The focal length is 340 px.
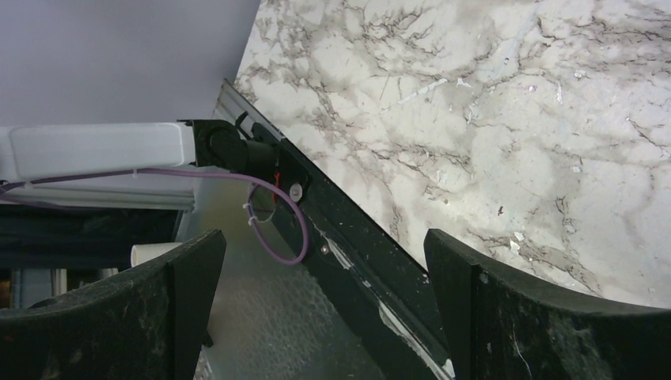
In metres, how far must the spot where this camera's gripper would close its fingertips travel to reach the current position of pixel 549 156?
0.222

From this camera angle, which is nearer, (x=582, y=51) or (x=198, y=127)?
(x=582, y=51)

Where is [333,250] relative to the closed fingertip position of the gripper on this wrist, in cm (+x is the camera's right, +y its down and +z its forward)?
(0.1, 5.7, 29.8)

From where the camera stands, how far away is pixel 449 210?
1.102 ft

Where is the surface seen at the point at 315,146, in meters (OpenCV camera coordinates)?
(-0.033, -0.066, 0.496)

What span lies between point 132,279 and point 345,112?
394 millimetres

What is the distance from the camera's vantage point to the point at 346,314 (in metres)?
0.425

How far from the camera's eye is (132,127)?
403mm

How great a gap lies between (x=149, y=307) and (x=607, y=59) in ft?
1.059

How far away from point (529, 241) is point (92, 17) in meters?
0.713

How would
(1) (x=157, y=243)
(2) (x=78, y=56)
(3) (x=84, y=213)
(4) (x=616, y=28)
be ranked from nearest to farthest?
(4) (x=616, y=28)
(2) (x=78, y=56)
(3) (x=84, y=213)
(1) (x=157, y=243)

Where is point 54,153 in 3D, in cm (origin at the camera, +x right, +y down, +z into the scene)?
(-29.9, -4.0, 35.6)

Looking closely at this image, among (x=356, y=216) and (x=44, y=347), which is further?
(x=356, y=216)

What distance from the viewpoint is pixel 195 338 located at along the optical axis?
0.387 ft

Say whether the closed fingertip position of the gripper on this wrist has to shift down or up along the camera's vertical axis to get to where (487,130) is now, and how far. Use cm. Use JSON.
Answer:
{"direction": "up", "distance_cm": 7.5}

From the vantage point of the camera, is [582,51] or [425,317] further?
[425,317]

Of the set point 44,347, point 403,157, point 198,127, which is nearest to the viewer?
point 44,347

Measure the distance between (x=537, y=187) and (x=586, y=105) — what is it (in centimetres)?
7.0

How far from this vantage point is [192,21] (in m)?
0.641

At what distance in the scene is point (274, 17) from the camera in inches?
23.85

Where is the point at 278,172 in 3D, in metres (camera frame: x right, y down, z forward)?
(-0.094, -0.031, 0.541)

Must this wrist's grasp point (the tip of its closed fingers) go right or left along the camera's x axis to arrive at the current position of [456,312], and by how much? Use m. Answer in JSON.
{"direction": "right", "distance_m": 0.045}

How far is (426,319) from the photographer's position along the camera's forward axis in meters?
0.347

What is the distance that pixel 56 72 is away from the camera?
57.7cm

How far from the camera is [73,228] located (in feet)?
2.401

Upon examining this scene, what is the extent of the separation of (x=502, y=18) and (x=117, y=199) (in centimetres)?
76.9

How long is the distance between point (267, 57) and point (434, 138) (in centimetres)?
39.0
